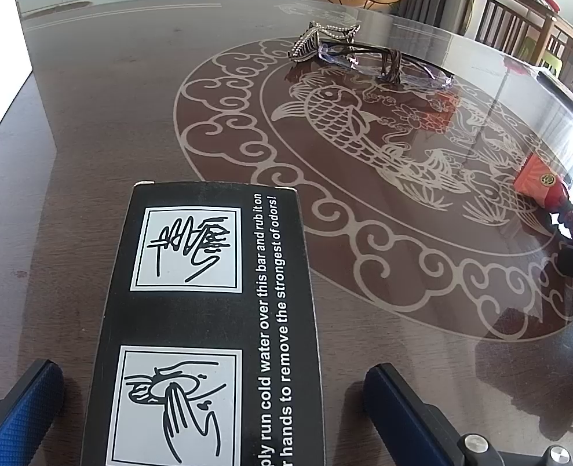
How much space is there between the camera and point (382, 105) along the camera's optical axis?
25.6cm

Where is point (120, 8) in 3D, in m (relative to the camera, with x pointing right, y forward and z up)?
(-0.200, 0.372, 0.308)

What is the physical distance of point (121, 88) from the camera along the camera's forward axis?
22.2 cm

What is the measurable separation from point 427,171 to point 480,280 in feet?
0.26

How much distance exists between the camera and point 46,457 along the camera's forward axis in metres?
0.08

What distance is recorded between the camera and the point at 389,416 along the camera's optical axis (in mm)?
94

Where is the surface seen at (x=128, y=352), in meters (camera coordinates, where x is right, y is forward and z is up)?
(-0.038, 0.077, -0.029)

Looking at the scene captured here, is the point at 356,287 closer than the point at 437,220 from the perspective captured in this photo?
Yes

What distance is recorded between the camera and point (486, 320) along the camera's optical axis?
0.15 metres

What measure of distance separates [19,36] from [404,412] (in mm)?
351

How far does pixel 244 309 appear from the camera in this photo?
0.09m

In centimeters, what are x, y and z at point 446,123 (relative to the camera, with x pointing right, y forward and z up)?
(13.4, 26.2, 8.9)

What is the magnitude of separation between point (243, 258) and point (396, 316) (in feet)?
0.24

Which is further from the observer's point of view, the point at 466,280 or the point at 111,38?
the point at 111,38

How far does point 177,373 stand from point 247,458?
2.6 cm

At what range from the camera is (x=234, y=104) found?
0.22 metres

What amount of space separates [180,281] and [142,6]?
454 millimetres

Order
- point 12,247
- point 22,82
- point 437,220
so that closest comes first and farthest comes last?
point 12,247, point 437,220, point 22,82

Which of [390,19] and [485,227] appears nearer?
[485,227]

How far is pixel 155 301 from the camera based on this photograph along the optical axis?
88mm

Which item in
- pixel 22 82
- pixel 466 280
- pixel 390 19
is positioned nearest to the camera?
pixel 466 280

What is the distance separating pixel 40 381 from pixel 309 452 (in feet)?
0.26

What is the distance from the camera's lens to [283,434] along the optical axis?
0.241 ft
